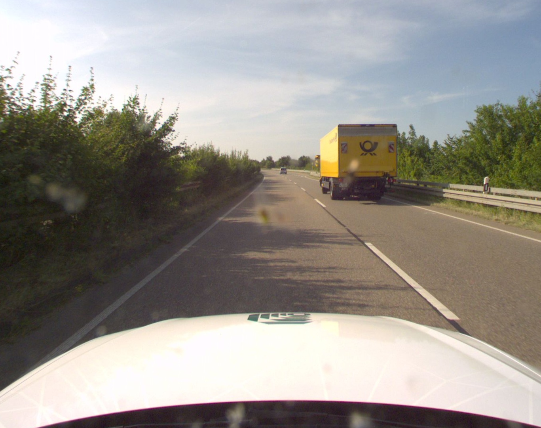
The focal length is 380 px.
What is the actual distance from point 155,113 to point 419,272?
24.7 ft

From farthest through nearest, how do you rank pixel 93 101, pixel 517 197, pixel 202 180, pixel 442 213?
pixel 202 180 → pixel 442 213 → pixel 517 197 → pixel 93 101

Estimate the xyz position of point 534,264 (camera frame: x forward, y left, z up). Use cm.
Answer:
(620, -418, -77)

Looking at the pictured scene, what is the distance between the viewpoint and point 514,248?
24.4 ft

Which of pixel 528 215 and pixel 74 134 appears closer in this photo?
pixel 74 134

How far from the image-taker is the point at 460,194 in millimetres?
14140

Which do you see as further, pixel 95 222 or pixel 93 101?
pixel 95 222

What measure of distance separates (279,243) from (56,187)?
4482mm

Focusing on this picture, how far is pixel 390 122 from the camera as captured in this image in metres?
15.1

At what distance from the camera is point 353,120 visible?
14.9 m

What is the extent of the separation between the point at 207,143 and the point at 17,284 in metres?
18.1

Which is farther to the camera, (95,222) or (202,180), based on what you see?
(202,180)

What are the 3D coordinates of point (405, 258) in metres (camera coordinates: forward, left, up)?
(6.69, -2.31, -0.72)

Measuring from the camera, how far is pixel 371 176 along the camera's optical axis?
1538 centimetres

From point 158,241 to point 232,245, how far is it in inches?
59.9

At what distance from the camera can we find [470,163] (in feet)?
64.0

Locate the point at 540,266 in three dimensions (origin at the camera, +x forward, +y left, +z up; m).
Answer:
(6.02, -4.16, -0.79)

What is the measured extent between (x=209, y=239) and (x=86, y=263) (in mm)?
3151

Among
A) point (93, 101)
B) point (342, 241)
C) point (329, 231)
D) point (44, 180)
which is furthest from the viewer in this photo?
point (329, 231)

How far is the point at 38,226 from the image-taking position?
539 centimetres

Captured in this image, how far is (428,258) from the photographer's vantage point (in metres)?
6.69

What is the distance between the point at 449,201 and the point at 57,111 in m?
13.8

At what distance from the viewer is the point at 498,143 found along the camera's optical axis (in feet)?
59.2
